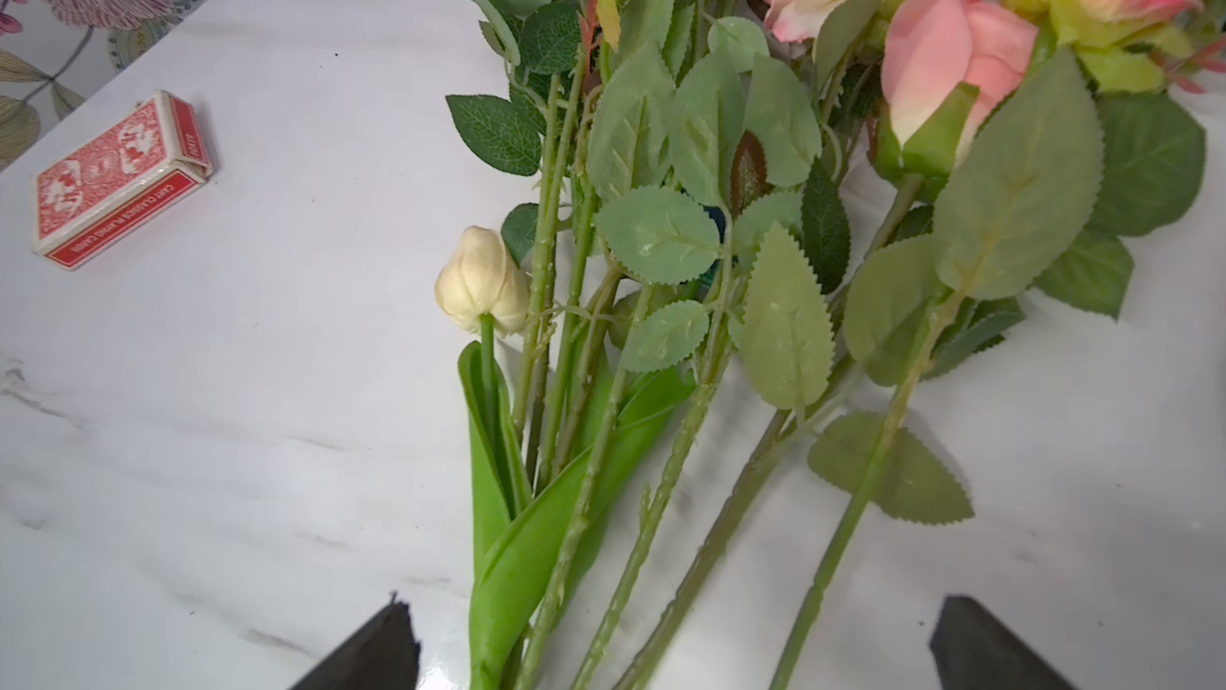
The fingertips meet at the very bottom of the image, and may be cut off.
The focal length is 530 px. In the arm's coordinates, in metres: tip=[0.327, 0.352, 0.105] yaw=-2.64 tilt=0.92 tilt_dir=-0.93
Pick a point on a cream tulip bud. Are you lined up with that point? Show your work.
Cream tulip bud: at (480, 281)
Going straight down, the gripper lands at: (724, 629)
Gap right in the image ≈ -0.087 m
Gap up in the image ≈ 0.113 m
Image right, in the arm's axes = (cos(yaw), sin(yaw)) = (cos(-2.64), sin(-2.64)) = (-0.877, -0.481)
Image up, in the arm's axes = (-sin(yaw), cos(yaw)) = (0.481, -0.877)
Move = gap right × image right + gap up × image up = -0.087 × (-0.877, -0.481) + 0.113 × (0.481, -0.877) = (0.131, -0.057) m
Goal = tip + move = (0.327, 0.352) + (0.131, -0.057) = (0.458, 0.295) m
Length of the move = √(0.131² + (-0.057)²) = 0.143 m
Lined up (within 0.02 m)? 0.143 ≥ 0.02, so no
